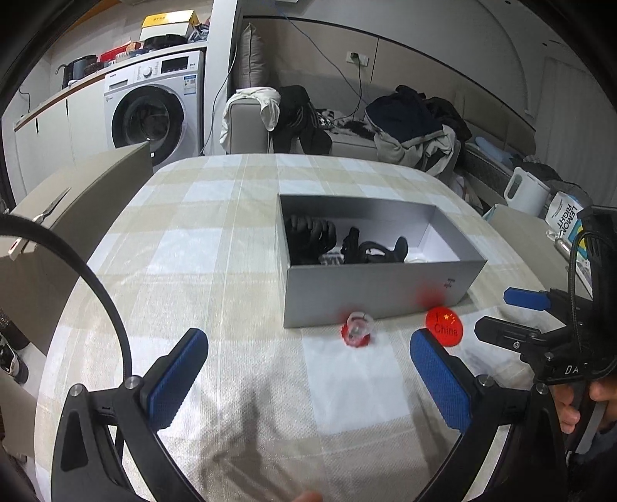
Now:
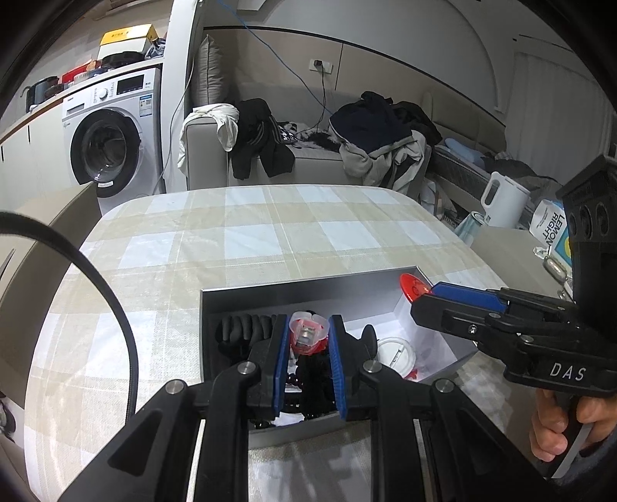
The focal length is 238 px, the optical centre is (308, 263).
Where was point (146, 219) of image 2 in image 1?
[205, 171]
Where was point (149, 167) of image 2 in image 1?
[191, 142]
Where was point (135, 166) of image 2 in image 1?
[177, 140]
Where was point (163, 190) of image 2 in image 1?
hidden
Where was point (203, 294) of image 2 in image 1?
[279, 198]
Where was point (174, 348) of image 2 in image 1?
[239, 252]
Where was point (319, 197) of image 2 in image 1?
[357, 168]
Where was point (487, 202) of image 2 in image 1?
[509, 195]
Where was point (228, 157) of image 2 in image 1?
[269, 137]
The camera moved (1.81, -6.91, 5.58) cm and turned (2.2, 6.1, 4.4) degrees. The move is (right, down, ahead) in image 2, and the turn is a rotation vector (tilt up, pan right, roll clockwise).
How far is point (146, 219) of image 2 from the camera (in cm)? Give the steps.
Same point in image 1: (205, 171)
Lens distortion: too large to triangulate
Depth: about 31.7 cm
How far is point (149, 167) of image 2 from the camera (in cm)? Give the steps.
Same point in image 1: (191, 142)
Lens distortion: too large to triangulate
Depth: about 92.4 cm
